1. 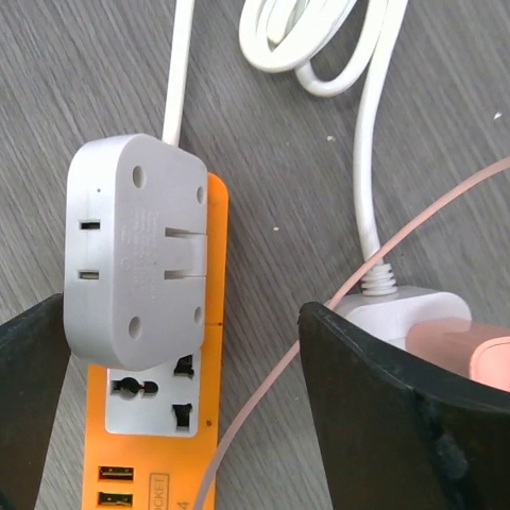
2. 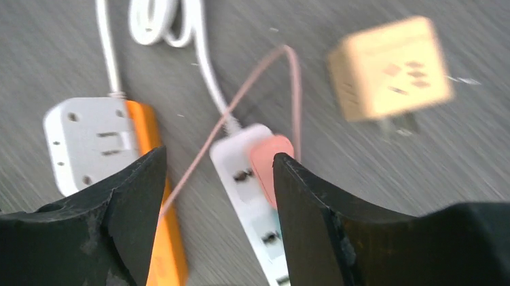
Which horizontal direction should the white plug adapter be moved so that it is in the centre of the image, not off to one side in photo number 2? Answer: Right
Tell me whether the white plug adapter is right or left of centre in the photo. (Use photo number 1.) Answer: Left
